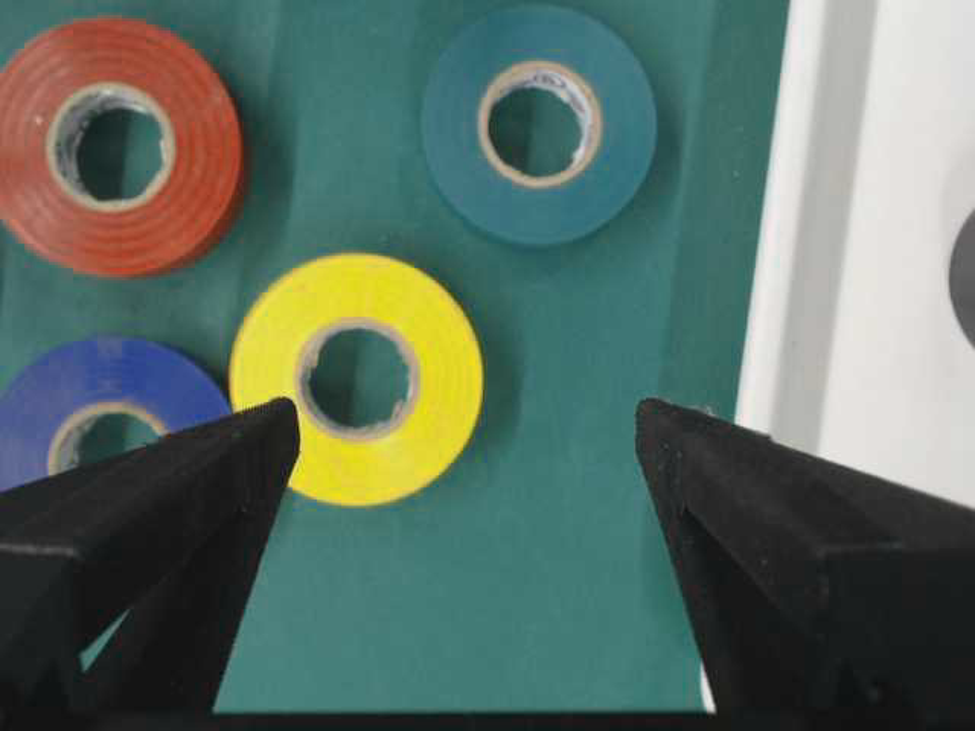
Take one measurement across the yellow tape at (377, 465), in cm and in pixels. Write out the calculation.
Actual size ~ 7.3 cm
Edges: (288, 275), (433, 478)
Apparent size = sqrt((433 - 288)**2 + (478 - 275)**2) = 249 px
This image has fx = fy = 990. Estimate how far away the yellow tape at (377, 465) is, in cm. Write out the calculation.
Distance = focal length * actual size / apparent size = 990 * 7.3 / 249 = 29.0 cm
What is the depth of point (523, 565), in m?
0.32
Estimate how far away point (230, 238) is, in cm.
30.1
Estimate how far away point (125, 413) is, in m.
0.30
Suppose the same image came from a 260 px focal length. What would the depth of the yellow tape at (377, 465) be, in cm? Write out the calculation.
Distance = focal length * actual size / apparent size = 260 * 7.3 / 249 = 7.6 cm
